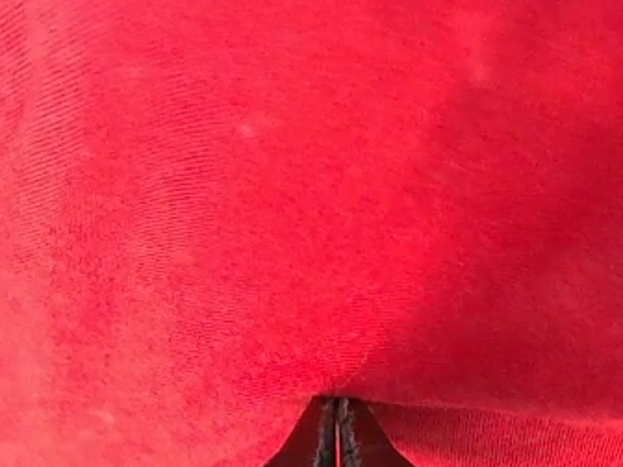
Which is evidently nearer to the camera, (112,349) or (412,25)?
(412,25)

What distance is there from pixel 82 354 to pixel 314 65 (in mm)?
71

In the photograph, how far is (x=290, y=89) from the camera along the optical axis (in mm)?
113

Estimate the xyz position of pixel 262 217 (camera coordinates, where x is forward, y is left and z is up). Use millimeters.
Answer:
(121, 8, 2)

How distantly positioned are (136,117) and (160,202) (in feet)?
0.047

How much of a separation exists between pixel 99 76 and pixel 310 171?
35mm

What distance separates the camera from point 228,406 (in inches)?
5.47

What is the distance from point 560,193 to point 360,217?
32 millimetres

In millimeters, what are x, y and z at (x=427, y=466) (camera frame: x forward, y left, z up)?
(140, -23, -46)

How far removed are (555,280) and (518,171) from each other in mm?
19

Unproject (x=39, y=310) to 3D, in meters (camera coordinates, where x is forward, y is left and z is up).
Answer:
(0.137, 0.050, -0.014)

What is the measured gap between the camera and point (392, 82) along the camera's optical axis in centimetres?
11.2

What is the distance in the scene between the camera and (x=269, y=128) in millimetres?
116

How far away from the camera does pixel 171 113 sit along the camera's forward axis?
0.379 ft

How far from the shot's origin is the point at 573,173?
0.113 m

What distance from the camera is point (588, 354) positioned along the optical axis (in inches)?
4.75

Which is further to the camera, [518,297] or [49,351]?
[49,351]

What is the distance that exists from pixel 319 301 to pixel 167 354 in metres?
0.032

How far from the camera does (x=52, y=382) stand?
0.484 ft

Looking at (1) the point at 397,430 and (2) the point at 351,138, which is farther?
(1) the point at 397,430

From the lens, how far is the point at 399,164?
11.6cm
